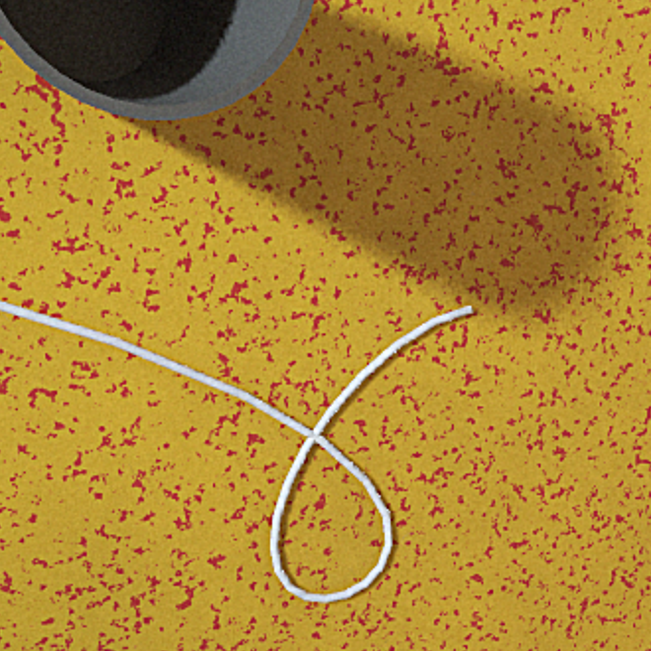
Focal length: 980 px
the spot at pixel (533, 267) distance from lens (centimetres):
37.5
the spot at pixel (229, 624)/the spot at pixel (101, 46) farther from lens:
spot at pixel (229, 624)
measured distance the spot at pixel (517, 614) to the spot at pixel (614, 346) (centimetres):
11.8
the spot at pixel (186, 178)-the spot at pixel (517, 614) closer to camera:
spot at pixel (186, 178)
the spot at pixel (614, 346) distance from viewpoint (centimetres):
39.4
